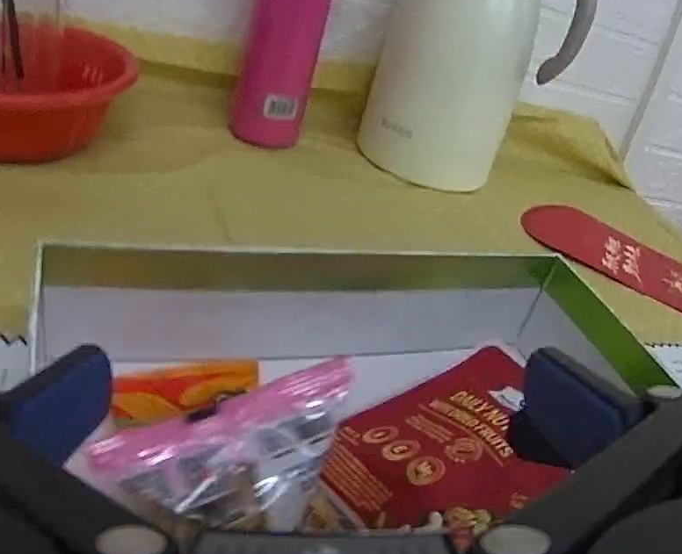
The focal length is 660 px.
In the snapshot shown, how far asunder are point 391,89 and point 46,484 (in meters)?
0.524

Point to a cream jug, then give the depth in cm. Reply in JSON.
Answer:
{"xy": [468, 48], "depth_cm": 51.1}

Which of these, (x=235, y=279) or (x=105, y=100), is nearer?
(x=235, y=279)

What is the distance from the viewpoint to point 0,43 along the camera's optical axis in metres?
0.401

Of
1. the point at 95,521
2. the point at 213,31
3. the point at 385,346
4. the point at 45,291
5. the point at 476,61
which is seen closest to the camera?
the point at 95,521

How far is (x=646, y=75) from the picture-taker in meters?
0.716

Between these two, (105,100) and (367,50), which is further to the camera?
(367,50)

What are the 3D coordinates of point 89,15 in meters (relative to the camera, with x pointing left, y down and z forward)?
(0.226, -0.229, 0.519)

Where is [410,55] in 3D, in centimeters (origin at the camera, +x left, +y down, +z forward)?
(-6.0, -18.7, 53.2)

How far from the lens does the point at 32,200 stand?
38.9 cm

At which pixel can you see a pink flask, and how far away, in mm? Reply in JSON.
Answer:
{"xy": [286, 32], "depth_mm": 503}

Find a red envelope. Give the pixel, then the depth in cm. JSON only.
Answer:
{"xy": [631, 264], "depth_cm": 54.3}

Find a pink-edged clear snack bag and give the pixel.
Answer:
[219,454]

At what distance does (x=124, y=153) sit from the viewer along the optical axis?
47.6cm

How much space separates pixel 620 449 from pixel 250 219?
0.389 m

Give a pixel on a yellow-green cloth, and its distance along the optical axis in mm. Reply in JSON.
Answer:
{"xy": [149, 208], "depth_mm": 427}

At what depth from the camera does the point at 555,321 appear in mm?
366

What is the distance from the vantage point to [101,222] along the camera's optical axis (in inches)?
15.55

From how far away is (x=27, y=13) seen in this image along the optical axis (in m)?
0.399

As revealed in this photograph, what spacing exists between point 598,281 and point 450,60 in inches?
8.71

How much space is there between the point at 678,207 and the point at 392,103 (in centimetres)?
54.9

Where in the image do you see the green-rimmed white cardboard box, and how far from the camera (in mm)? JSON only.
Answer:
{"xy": [306, 304], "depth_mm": 317}

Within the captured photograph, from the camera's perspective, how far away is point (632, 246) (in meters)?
0.579
